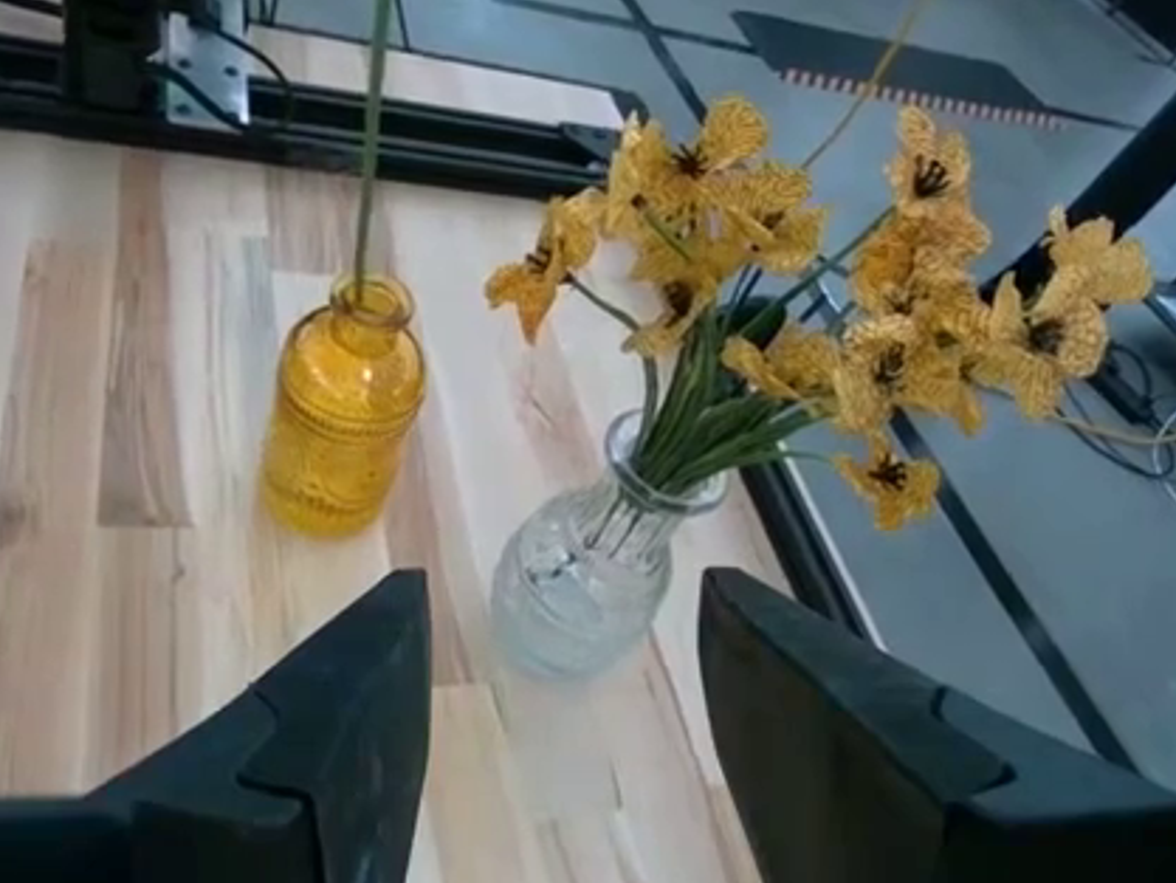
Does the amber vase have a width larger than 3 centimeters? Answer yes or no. Yes.
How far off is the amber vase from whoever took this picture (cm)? 38
